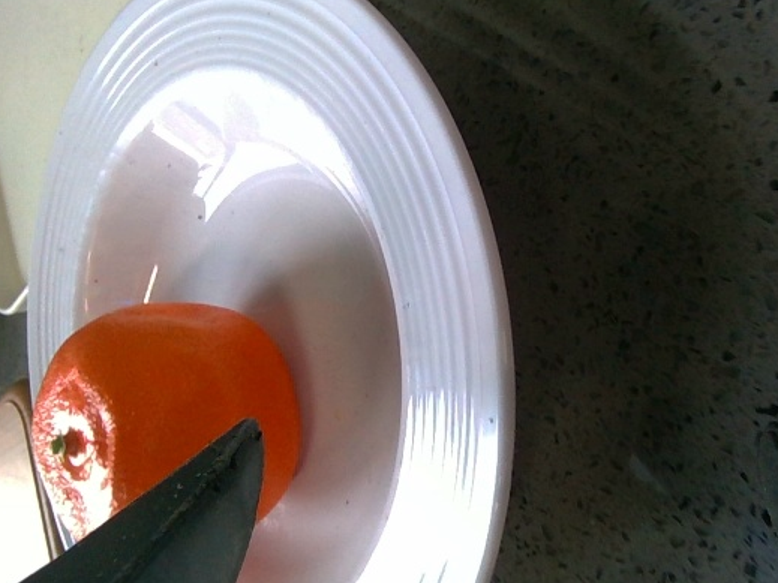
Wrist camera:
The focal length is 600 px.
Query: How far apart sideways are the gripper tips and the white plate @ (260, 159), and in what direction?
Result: left: 7.0 centimetres
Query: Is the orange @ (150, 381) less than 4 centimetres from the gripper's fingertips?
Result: nope
